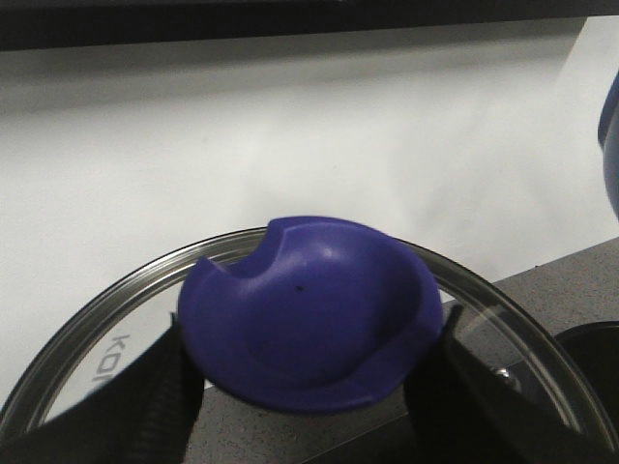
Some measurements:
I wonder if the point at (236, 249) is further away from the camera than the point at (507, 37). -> no
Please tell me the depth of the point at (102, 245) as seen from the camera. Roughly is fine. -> about 315 mm
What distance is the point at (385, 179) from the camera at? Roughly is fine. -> about 411 mm
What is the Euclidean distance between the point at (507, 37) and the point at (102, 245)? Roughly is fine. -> about 359 mm
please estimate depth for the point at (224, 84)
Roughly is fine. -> about 308 mm
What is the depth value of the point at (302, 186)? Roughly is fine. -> about 372 mm
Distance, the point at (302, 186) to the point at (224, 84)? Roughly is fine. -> about 102 mm
